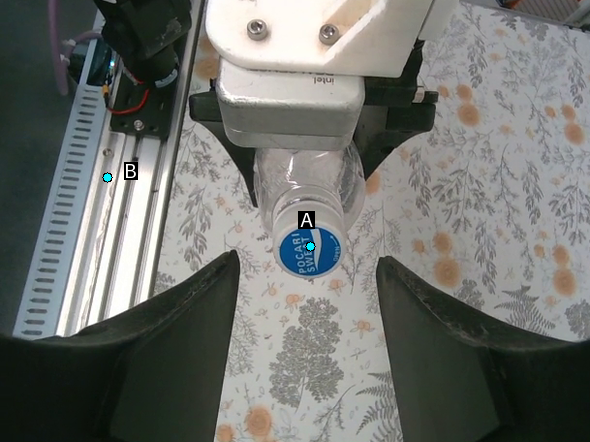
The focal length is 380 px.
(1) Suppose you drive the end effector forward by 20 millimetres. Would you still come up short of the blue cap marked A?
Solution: No.
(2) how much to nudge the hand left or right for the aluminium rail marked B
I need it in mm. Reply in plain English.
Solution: Taken left-right from the claw, the aluminium rail marked B is located 251 millimetres left.
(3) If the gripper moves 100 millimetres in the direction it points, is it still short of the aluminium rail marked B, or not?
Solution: Yes.
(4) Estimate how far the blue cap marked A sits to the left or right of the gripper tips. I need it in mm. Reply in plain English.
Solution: The sideways correction needed to align the end effector with the blue cap marked A is 1 millimetre right.
